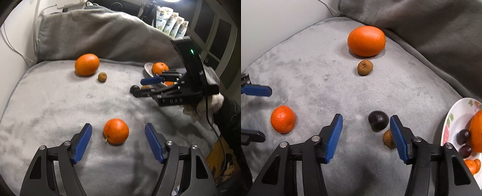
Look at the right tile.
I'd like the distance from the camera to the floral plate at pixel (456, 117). Maybe 12.9 centimetres.
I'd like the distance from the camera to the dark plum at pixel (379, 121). Maybe 13.6 centimetres.
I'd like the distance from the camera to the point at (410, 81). Maybe 18.5 centimetres.
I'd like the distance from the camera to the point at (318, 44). Maybe 24.3 centimetres.
